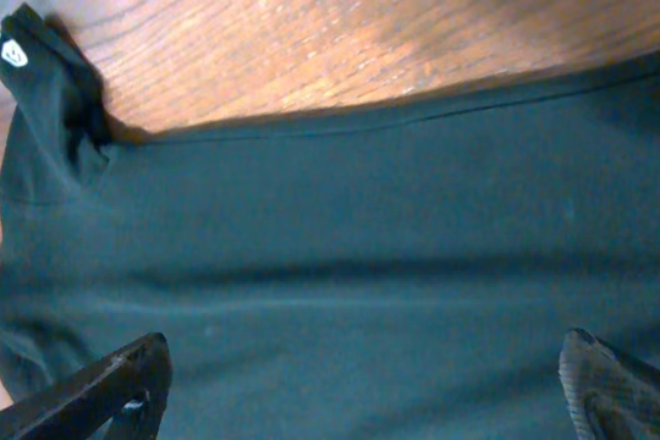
Would a move to the left bring the gripper in line with the small white logo at pixel column 14, row 55? Yes or no? Yes
How much more forward travel do the fingers need to be level with the black fabric at pixel column 363, row 257 (m)? About 0.116 meters
How much more forward travel do the fingers need to be level with the small white logo at pixel column 14, row 55 (m)? About 0.229 meters
